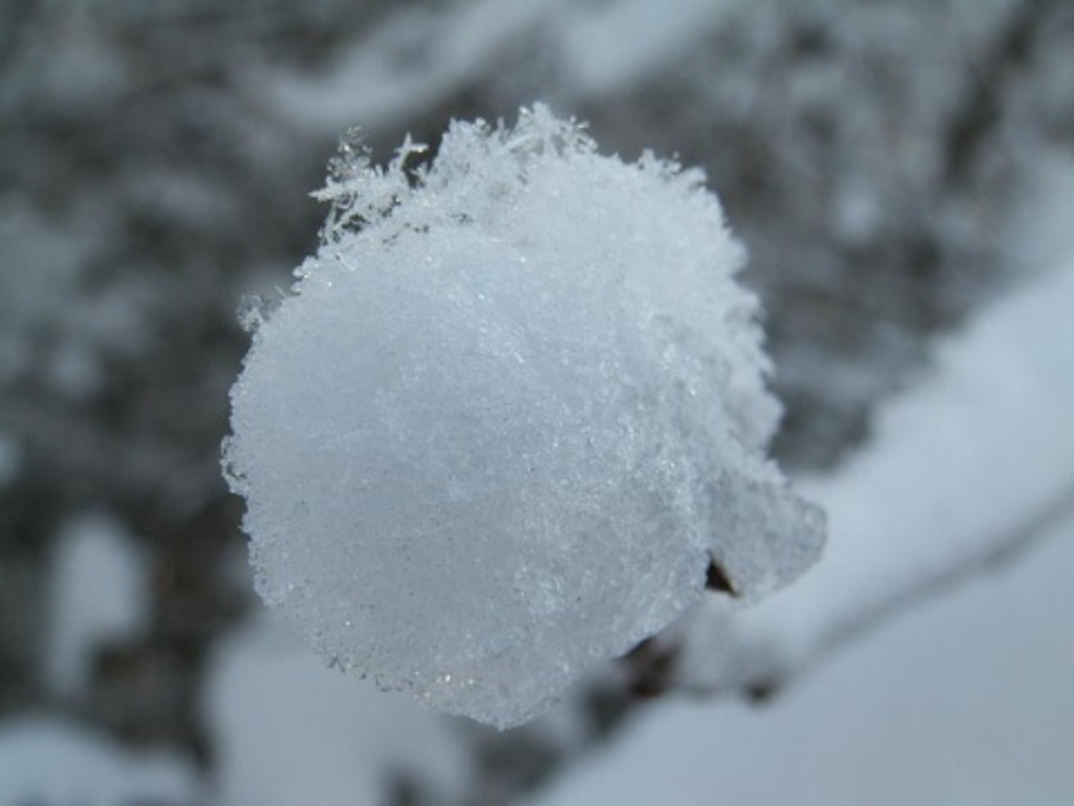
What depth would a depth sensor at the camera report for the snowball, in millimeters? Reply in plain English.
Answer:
From the lens, the snowball is about 100 mm away.
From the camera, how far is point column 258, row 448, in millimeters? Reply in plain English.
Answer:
Point column 258, row 448 is at a depth of 101 mm.
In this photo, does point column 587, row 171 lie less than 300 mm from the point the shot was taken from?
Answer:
Yes.
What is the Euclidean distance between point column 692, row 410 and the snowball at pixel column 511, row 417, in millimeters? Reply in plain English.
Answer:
Between point column 692, row 410 and the snowball at pixel column 511, row 417, the distance is 19 mm.
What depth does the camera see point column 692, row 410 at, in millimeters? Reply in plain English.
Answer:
Looking through the camera, point column 692, row 410 is about 116 mm away.
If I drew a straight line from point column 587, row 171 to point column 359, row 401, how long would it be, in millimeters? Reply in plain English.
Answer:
A straight line from point column 587, row 171 to point column 359, row 401 would be 28 mm long.
